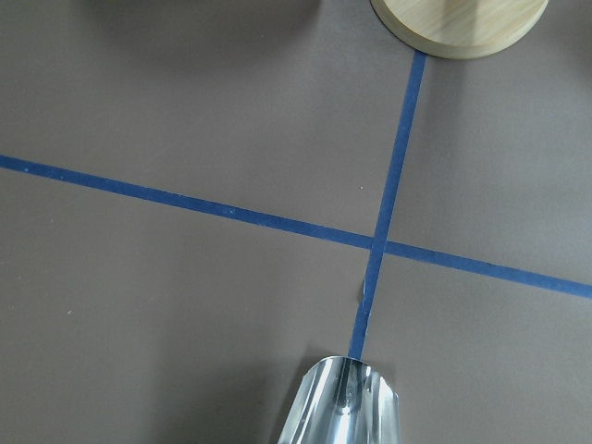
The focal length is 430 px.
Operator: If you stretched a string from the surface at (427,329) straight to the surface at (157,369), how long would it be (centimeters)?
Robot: 21.2 centimeters
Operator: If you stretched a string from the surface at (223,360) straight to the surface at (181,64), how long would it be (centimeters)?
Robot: 23.9 centimeters
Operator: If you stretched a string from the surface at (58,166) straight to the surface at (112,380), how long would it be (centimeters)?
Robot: 17.5 centimeters
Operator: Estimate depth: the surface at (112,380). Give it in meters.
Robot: 0.333 meters
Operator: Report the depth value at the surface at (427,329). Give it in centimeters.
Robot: 33.0 centimeters
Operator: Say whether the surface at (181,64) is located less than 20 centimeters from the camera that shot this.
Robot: No
